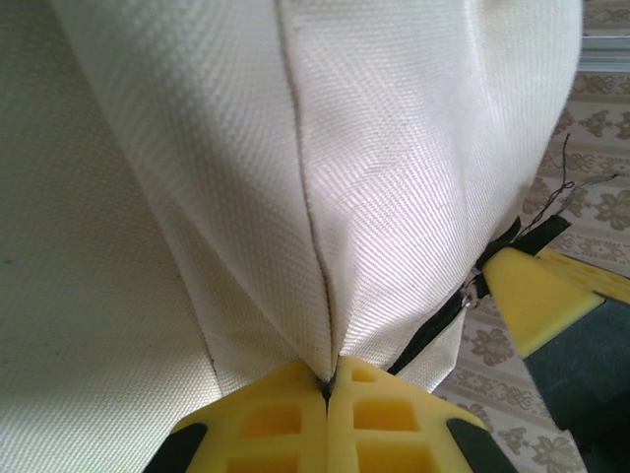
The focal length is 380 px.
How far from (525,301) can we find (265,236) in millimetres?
121

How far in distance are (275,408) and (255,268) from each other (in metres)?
0.026

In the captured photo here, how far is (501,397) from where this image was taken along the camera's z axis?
2.172 ft

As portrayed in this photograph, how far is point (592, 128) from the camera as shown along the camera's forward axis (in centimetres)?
65.2

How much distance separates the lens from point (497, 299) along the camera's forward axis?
15.4cm

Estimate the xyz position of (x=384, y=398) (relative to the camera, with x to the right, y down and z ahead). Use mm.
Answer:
(12, 30, 70)

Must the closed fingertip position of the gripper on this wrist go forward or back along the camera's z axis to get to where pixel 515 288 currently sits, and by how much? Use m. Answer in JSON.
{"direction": "forward", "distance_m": 0.055}

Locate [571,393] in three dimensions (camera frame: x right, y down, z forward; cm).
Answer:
(9.4, 5.8, 14.1)

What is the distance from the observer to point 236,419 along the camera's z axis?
2.55 inches

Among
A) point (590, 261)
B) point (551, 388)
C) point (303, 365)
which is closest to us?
point (303, 365)

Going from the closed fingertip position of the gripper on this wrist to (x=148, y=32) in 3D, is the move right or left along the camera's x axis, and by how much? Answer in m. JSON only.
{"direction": "left", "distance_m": 0.024}

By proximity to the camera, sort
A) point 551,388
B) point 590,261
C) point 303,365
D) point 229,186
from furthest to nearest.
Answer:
point 590,261
point 551,388
point 303,365
point 229,186

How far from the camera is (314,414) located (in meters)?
0.065

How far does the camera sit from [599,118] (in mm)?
649

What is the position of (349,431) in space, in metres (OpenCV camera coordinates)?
(0.005, 0.030, 0.060)

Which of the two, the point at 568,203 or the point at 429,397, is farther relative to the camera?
the point at 568,203

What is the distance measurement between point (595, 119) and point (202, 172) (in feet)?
2.603

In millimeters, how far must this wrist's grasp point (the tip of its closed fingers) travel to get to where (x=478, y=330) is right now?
679

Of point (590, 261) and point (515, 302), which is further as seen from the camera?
point (590, 261)

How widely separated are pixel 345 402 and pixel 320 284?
2.2 centimetres

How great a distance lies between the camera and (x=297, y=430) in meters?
0.069

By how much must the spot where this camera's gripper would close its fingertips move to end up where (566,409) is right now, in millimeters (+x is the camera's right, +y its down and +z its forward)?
(92, 31, 50)

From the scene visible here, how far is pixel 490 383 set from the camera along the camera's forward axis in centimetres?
67.2

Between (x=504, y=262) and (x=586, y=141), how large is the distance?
2.148 ft

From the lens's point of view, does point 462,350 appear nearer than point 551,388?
No

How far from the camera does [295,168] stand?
0.215ft

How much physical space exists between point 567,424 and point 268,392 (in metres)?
0.134
